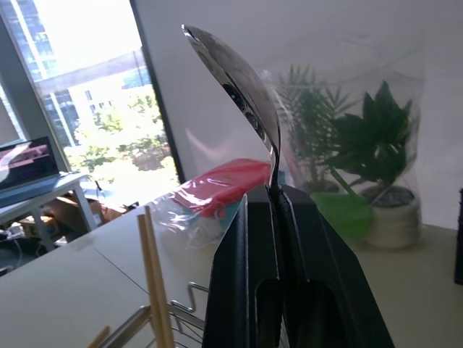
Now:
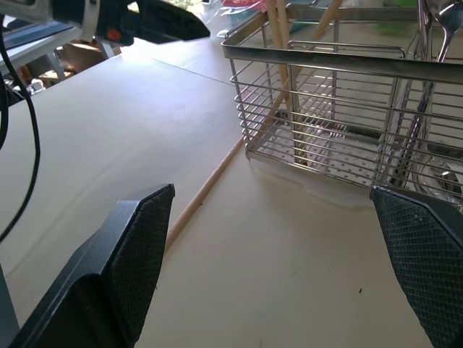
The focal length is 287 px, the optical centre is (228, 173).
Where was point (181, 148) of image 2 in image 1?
out of view
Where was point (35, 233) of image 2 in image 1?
out of view
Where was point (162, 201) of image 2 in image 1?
on the gripper
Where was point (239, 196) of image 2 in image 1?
out of view
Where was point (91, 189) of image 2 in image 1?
out of view
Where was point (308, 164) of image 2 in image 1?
out of view
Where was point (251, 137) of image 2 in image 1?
out of view
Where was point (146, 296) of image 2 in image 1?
on the gripper
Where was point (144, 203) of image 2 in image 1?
on the gripper
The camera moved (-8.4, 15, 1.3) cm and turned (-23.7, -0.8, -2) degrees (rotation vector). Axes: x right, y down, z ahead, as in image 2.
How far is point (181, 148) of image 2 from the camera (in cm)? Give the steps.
Same point in image 1: out of view, so can't triangulate
Depth by eye ≈ 38.7 cm
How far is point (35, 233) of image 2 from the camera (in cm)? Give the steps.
Same point in image 1: out of view, so can't triangulate
Depth by eye ≈ 32.4 cm
